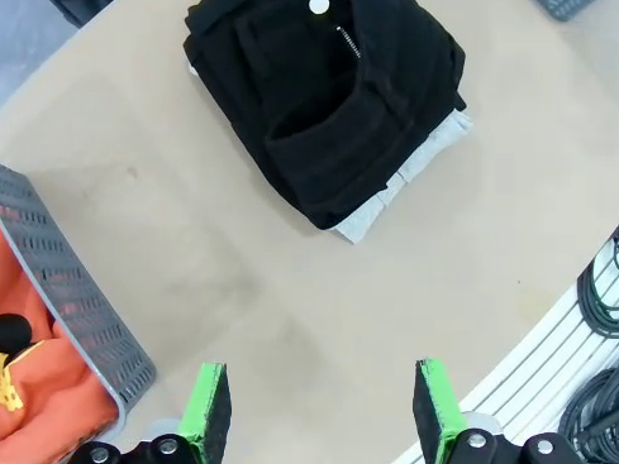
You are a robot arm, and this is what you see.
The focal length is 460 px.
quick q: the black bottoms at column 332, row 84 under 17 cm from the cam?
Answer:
no
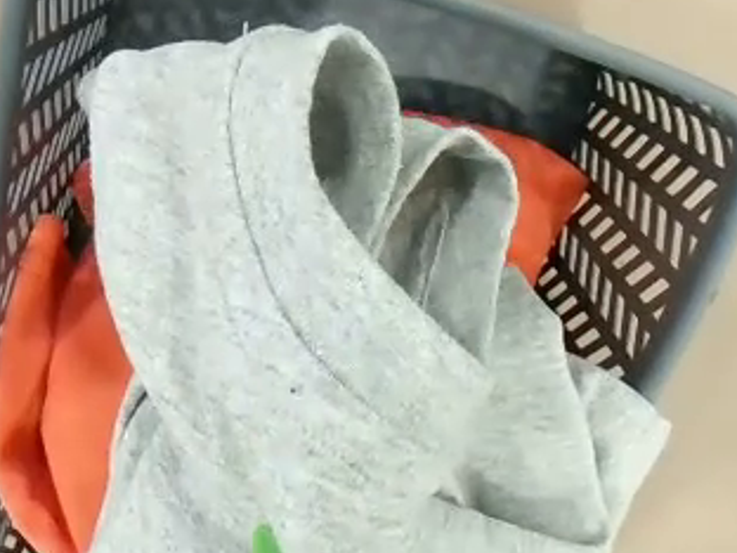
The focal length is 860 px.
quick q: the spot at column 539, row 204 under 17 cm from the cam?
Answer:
no
